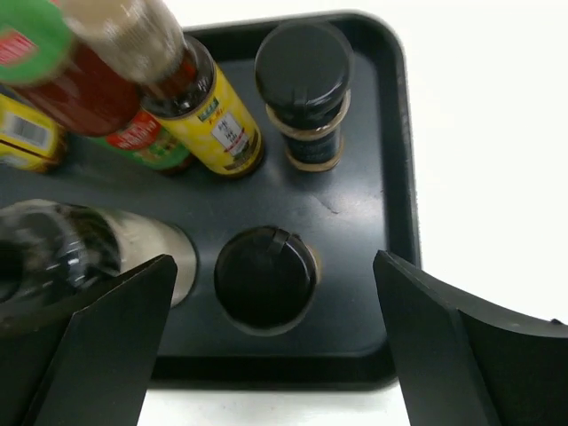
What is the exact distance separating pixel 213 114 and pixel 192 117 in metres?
0.011

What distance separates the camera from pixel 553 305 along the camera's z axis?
8.50 inches

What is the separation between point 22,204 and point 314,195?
0.531 ft

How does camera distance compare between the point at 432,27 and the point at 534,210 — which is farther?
the point at 432,27

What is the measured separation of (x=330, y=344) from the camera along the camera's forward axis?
0.745 feet

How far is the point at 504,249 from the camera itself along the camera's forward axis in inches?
8.78

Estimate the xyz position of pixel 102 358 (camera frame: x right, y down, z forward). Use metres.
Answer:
(-0.048, 0.038, 0.091)

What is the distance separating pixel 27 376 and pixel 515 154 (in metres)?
0.269

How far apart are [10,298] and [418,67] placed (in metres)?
0.263

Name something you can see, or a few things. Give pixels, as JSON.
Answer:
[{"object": "upright black-capped bottle", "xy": [265, 277]}]

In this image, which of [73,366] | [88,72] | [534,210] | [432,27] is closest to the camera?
[73,366]

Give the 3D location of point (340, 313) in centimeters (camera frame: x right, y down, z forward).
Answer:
(3.6, 6.4, 22.9)

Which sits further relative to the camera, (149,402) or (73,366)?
(149,402)

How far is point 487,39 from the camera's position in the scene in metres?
0.240

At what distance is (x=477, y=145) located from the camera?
0.763 feet

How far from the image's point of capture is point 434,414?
90 mm

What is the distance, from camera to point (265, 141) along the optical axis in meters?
0.249

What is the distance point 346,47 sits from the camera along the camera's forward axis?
14.1cm
